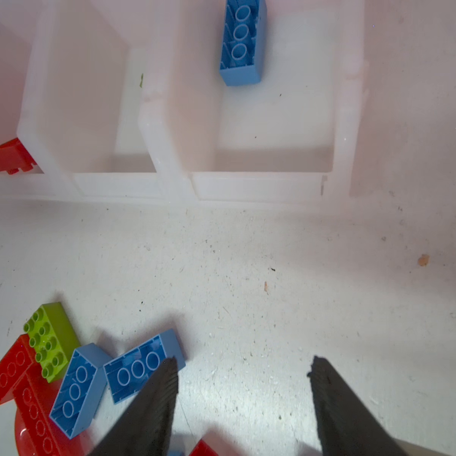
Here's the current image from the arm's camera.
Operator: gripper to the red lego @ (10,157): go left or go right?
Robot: Left.
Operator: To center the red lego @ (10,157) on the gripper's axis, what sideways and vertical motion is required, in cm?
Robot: Left: 21.6 centimetres, up: 3.3 centimetres.
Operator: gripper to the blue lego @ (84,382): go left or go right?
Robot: Left.
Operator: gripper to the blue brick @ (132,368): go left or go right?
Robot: Left.
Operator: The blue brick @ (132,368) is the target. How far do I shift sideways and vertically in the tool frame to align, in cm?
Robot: Left: 8.7 centimetres, down: 10.5 centimetres.
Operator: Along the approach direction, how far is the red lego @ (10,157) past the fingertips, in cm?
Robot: 18.5 centimetres.
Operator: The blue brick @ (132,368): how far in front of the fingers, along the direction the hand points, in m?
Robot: 0.079 metres.
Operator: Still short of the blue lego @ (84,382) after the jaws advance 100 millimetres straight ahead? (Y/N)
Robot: N.
